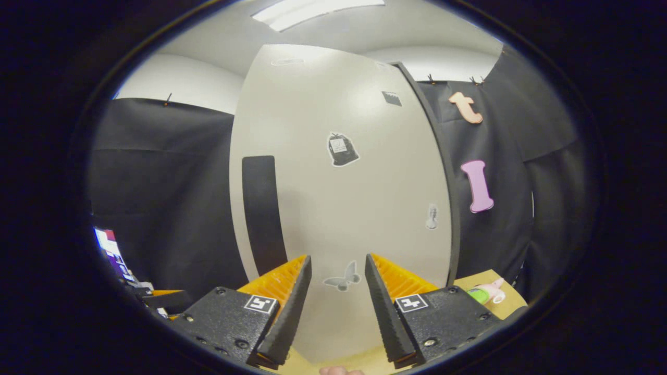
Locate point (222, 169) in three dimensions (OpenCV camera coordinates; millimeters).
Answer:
(-775, -172, 965)

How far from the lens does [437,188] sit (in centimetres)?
28.1

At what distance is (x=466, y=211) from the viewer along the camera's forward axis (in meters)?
0.682

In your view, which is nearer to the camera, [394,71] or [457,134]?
[394,71]

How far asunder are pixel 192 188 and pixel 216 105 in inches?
37.73

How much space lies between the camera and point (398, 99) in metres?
0.297

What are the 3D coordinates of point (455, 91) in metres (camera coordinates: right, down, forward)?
(0.815, -0.764, 0.697)

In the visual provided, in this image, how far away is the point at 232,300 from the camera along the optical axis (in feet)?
0.198

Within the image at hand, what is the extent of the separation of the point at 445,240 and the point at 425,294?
0.273 metres

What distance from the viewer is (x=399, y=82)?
1.024ft

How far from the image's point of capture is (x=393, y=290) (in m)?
0.088

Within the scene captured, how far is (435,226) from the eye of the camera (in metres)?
0.273

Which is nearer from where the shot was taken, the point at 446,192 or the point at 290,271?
the point at 290,271

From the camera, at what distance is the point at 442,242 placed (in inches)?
10.73

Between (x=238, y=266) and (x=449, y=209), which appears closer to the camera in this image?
(x=449, y=209)

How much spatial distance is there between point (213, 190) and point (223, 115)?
65.1 centimetres

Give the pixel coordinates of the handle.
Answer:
(263, 208)

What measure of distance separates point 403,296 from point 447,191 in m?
0.287
